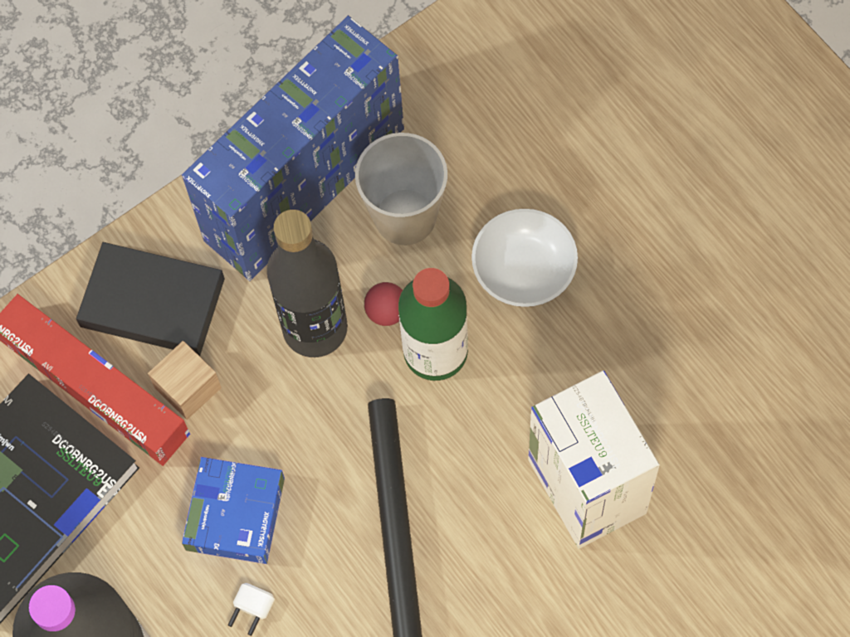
> depth of the box at (x=233, y=510)
5.9 feet
> distance camera pixel (x=227, y=117)
8.7 feet
> How far away from the viewer does the plug at (x=251, y=604) sit?
5.9 feet
> the depth at the bowl at (x=525, y=257)?
6.2 feet
> depth of the ball at (x=383, y=303)
6.1 feet
> Of pixel (x=29, y=626) and pixel (x=662, y=409), is the latter farther from the camera?
yes
> What's the camera's distance to pixel (x=409, y=542)?
5.9 feet
> quick q: pixel (x=11, y=484) under 3 feet from the cam?
no
